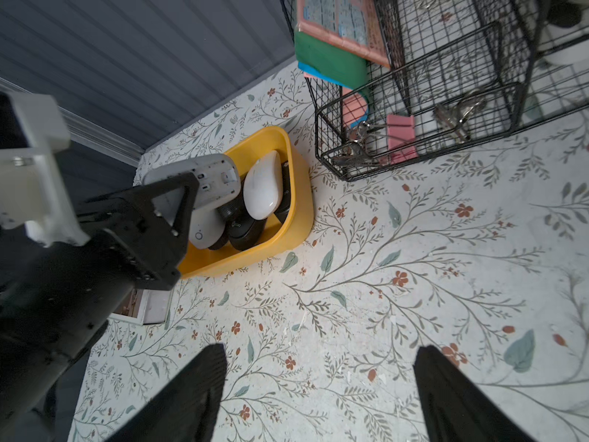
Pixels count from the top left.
* **the shallow mustard-yellow plastic storage box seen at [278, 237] sideways distance from gripper:** 2.1 in left
* **the white mouse seen at [263, 189] left or right of hand:** left
* **approach-axis distance from the gripper tips to the white mouse seen at [263, 189]:** 9.5 in
* **the shallow mustard-yellow plastic storage box camera range:** 11.0 in
